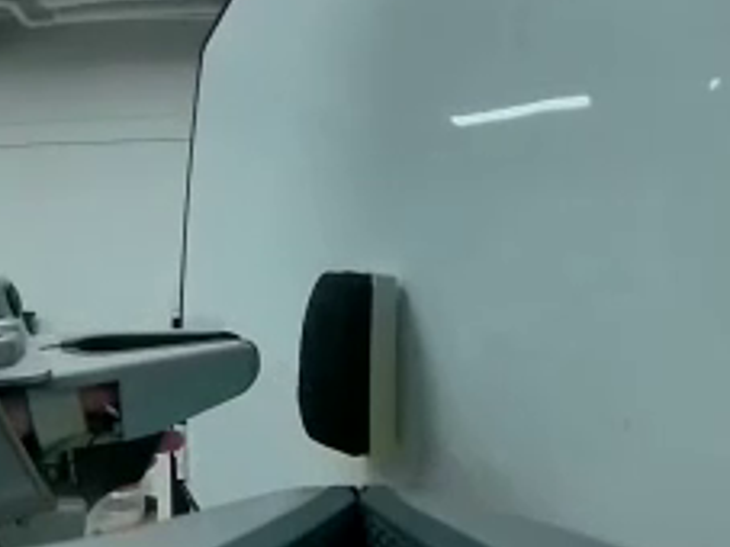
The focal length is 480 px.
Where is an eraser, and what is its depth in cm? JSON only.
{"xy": [348, 365], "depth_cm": 28.2}
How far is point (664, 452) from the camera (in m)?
0.148
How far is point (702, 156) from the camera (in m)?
0.147
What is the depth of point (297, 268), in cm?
43.6
